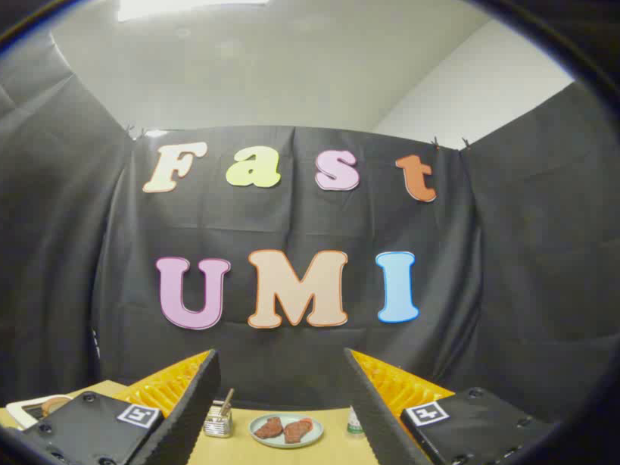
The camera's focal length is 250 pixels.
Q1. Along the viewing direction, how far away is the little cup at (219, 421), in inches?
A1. 16.1 in

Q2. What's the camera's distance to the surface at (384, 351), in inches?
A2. 31.0 in

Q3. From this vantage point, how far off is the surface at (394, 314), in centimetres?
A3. 83.6 cm

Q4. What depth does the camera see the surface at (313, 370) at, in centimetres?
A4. 74.8 cm

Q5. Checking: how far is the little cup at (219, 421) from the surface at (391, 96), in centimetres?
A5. 328.6 cm

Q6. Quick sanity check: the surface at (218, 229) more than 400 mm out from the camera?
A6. Yes

